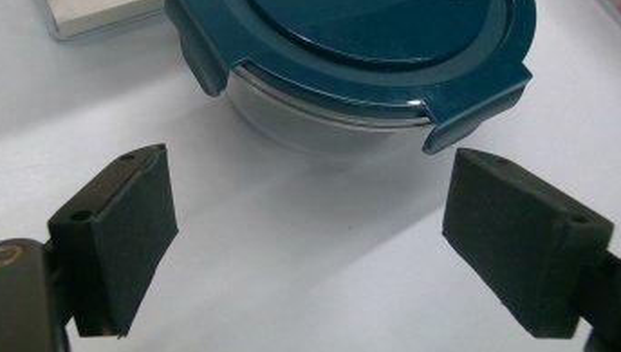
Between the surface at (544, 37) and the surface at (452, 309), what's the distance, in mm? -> Approx. 203 mm.
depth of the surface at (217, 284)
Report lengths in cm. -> Approx. 16.3 cm.
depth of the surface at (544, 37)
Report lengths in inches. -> Approx. 10.8 in.
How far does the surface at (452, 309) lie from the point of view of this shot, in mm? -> Approx. 178 mm.
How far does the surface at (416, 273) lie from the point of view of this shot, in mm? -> Approx. 182 mm.
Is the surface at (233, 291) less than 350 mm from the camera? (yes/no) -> Yes.
